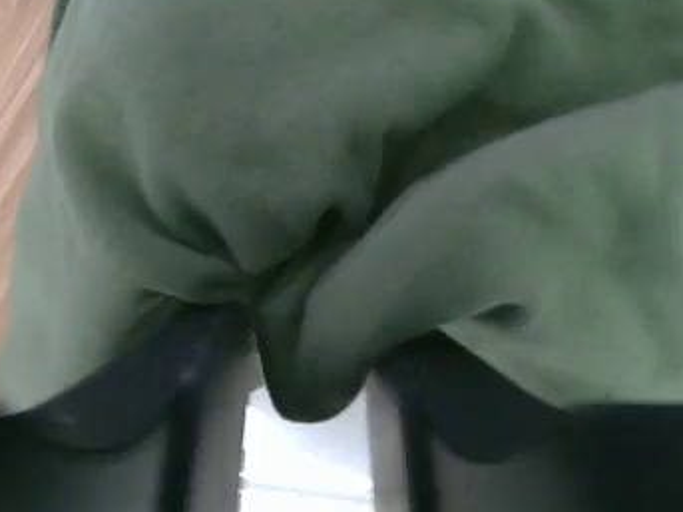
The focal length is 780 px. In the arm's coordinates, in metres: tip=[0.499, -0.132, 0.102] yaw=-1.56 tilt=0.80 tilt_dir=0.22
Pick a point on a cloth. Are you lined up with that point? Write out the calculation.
Cloth: pixel (449, 36)
Spot straight below the gripper: (307, 290)
Offset right in the picture ≈ 0.027 m
Offset up in the picture ≈ 0.045 m
Picture right, in the arm's axes = (cos(yaw), sin(yaw)) = (cos(-1.56), sin(-1.56)) = (0.011, -1.000)
Picture up, in the arm's axes = (-sin(yaw), cos(yaw)) = (1.000, 0.011)
Move = offset right × picture right + offset up × picture up = 0.027 × (0.011, -1.000) + 0.045 × (1.000, 0.011) = (0.045, -0.027) m
Goal = tip + move = (0.499, -0.132) + (0.045, -0.027) = (0.544, -0.159) m
Length of the move = √(0.045² + (-0.027)²) = 0.052 m
Lined up (within 0.02 m)? 0.052 ≥ 0.02, so no
